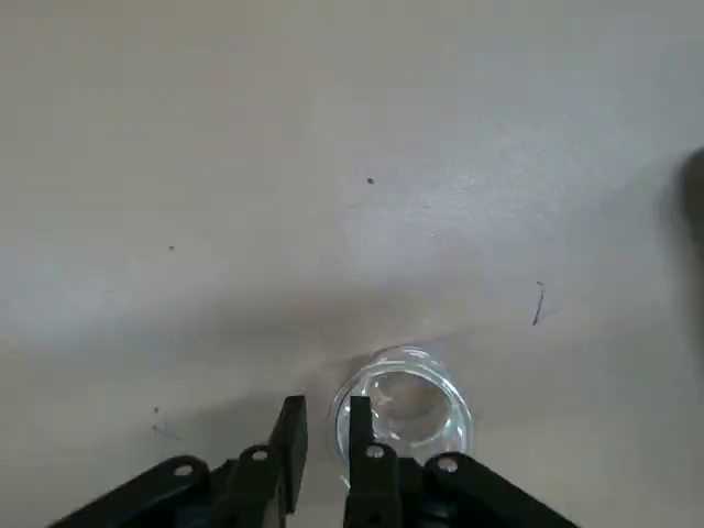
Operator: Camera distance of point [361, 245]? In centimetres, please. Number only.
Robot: 20.2
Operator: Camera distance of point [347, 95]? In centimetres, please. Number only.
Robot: 20.1
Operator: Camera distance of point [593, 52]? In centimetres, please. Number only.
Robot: 19.3
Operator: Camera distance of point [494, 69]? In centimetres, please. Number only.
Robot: 19.6
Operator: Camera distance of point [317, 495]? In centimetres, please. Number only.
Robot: 20.5
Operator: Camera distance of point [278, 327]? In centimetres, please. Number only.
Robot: 20.5
